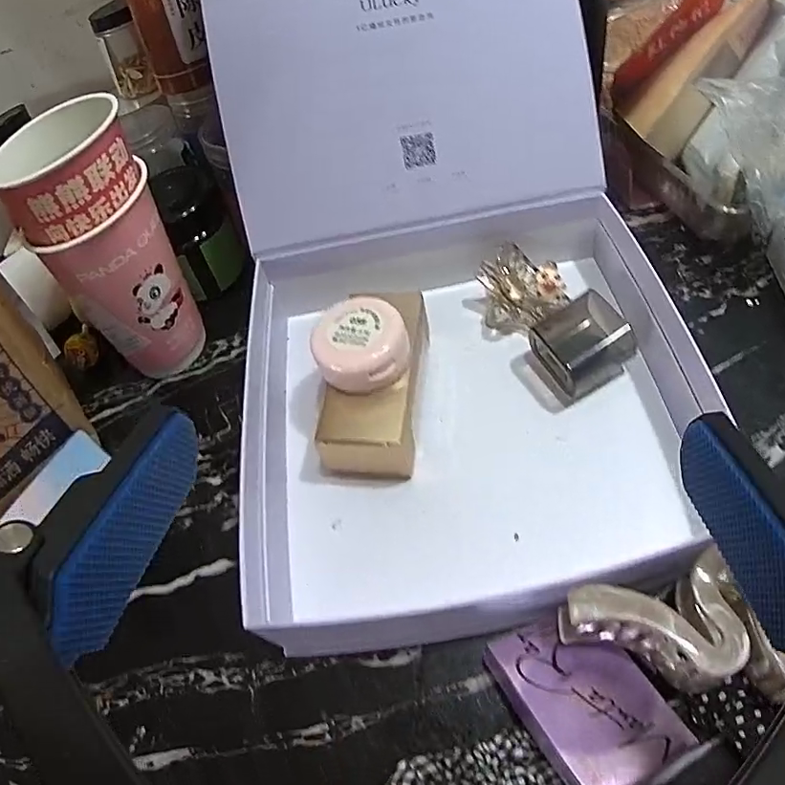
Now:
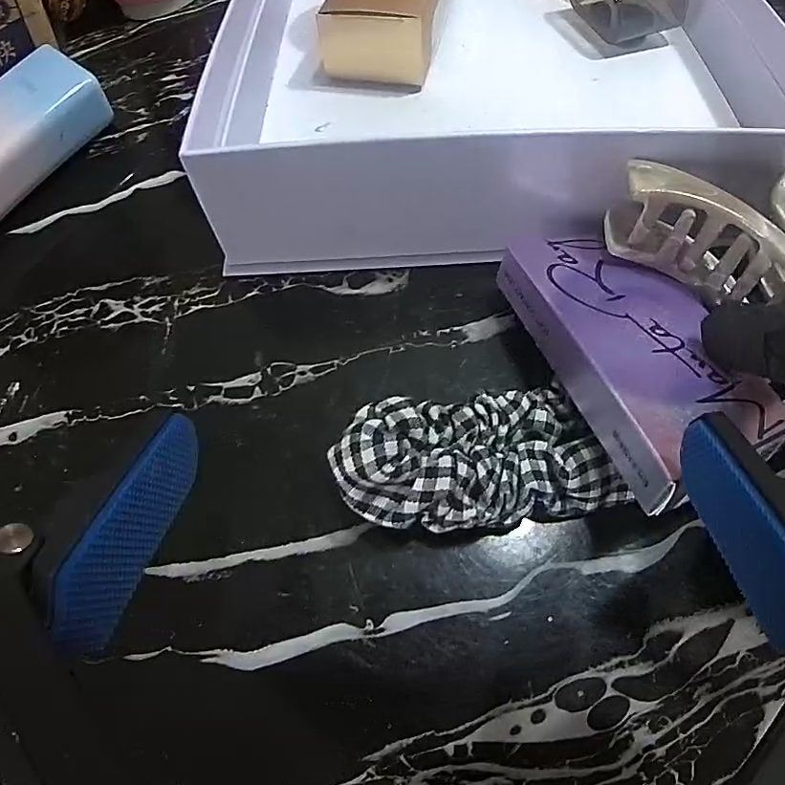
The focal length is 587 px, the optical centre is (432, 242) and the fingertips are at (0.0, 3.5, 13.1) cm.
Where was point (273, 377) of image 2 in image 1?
[337, 726]
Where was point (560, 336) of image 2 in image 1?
[526, 714]
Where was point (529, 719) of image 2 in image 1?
out of view
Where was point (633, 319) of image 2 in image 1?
[578, 692]
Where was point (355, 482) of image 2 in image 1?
out of view
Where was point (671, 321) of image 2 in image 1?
[606, 686]
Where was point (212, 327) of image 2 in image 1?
[285, 692]
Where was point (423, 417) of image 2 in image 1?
[440, 766]
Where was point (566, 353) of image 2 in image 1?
[531, 723]
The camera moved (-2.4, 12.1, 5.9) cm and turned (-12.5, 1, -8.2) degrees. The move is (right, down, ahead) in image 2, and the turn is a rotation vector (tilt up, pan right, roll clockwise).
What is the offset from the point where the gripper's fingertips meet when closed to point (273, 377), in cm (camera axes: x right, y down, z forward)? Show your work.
Match in image 1: (337, 726)
Lens distortion: too large to triangulate
Depth by eye: about 17.9 cm
Right of the camera: about -5.1 cm
Down from the camera: about 4.3 cm
From the fingertips = (right, down, depth) - fingertips = (-5.1, 4.3, 17.9) - (0.0, 3.5, 13.1) = (-5.1, 0.8, 4.8) cm
Would closing now pinch that exact spot? no
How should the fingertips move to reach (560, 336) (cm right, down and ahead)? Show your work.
Match in image 1: (526, 714)
Lens distortion: too large to triangulate
Depth by eye: about 15.3 cm
Right of the camera = (x - centre x) * depth / focal length = (560 - 432) * 15.3 / 587 = 3.3 cm
Down from the camera = (y - centre y) * depth / focal length = (336 - 242) * 15.3 / 587 = 2.5 cm
From the fingertips = (right, down, depth) - fingertips = (3.3, 2.5, 15.3) - (0.0, 3.5, 13.1) = (3.3, -1.0, 2.2) cm
Would closing now pinch that exact spot? no
